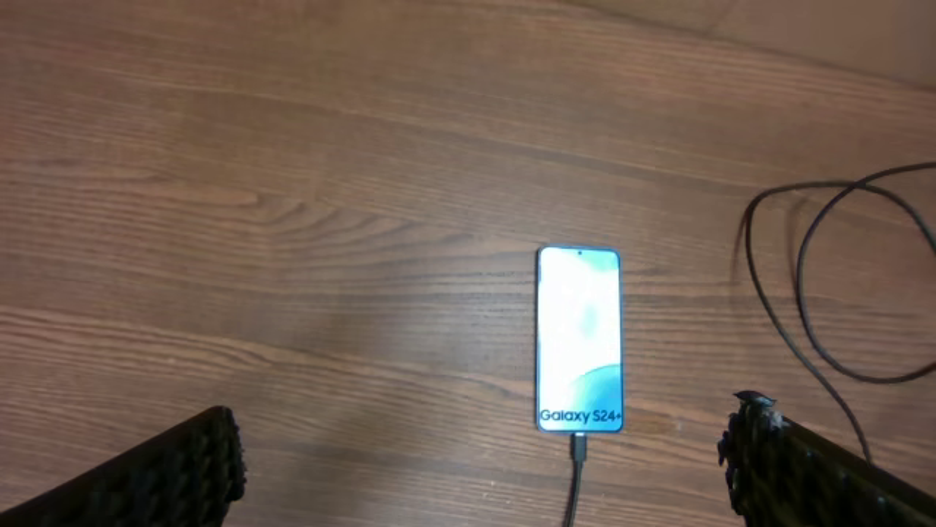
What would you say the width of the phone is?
7.6 cm
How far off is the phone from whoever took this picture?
41.4 cm
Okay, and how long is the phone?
15.6 cm
